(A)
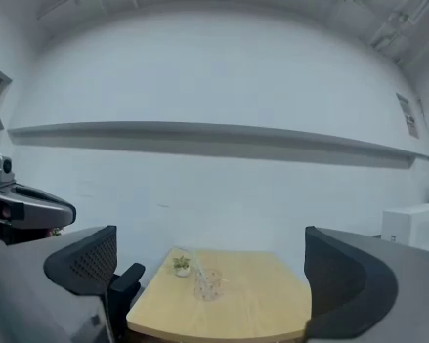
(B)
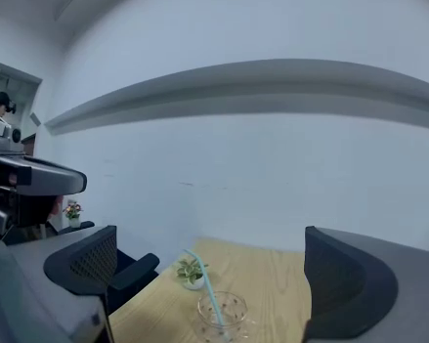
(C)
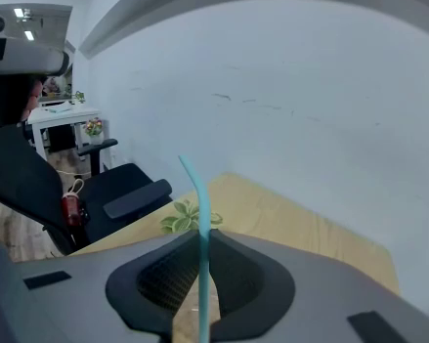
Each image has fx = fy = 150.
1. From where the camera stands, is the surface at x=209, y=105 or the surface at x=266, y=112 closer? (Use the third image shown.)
surface at x=266, y=112
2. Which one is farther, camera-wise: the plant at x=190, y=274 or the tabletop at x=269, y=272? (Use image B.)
tabletop
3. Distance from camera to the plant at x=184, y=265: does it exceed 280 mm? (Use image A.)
yes
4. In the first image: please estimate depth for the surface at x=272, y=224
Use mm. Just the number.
877
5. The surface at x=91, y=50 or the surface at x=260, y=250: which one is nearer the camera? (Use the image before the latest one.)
surface at x=260, y=250
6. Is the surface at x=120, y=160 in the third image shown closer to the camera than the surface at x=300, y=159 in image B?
no
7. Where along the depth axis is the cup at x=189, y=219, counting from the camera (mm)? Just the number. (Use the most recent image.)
210
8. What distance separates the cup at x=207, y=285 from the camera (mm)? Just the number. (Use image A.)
456
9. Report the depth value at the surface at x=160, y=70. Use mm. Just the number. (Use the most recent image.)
578
